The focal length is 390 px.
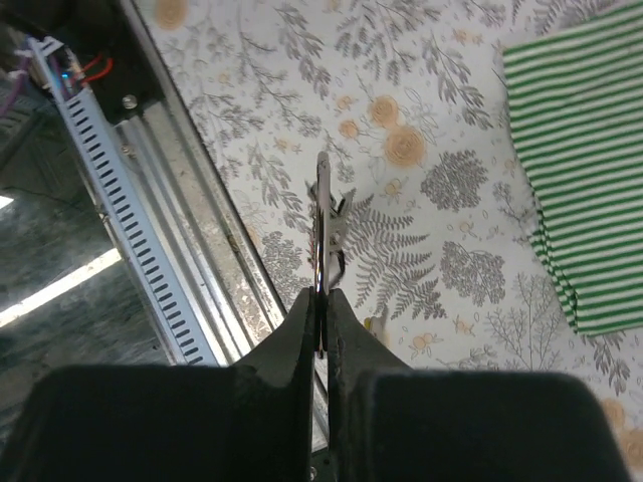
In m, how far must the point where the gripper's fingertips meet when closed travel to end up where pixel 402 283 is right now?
0.254

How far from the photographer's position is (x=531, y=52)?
0.330m

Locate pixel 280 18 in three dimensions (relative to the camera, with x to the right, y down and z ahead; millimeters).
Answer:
(-45, -233, 399)

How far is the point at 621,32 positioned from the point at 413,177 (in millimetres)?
205

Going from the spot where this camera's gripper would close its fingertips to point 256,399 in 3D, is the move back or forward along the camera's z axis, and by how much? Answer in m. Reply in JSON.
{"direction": "back", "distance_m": 0.115}

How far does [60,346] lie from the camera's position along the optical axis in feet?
1.478

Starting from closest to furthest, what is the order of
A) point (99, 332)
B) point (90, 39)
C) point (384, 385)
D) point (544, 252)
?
point (384, 385), point (544, 252), point (90, 39), point (99, 332)

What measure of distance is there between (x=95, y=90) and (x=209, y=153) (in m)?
0.146

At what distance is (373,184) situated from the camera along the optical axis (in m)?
0.392

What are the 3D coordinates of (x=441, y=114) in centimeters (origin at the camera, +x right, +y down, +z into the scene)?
(11.3, -12.6, 37.9)

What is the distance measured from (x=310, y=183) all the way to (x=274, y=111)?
83 millimetres

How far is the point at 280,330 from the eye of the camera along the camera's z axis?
99 millimetres

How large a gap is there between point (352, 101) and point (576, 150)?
21.2 cm

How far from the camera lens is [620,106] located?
1.131 ft

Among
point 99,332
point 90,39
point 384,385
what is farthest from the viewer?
point 99,332

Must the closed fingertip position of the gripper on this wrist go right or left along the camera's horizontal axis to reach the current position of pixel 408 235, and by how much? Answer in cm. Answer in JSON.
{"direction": "right", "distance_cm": 8.3}

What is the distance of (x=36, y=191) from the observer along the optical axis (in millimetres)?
449

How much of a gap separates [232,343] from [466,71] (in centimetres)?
36.2

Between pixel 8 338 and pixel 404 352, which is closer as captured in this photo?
pixel 404 352

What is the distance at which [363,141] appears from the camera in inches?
15.41

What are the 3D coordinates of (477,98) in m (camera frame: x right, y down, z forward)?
(0.146, -0.140, 0.374)

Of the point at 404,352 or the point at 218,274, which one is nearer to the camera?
the point at 404,352

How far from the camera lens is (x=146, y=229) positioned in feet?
1.412

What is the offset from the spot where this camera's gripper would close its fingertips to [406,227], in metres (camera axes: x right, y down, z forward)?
(0.081, -0.036, 0.239)

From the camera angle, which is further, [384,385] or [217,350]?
[217,350]

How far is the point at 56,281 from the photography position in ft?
1.472

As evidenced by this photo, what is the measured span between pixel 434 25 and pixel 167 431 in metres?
0.431
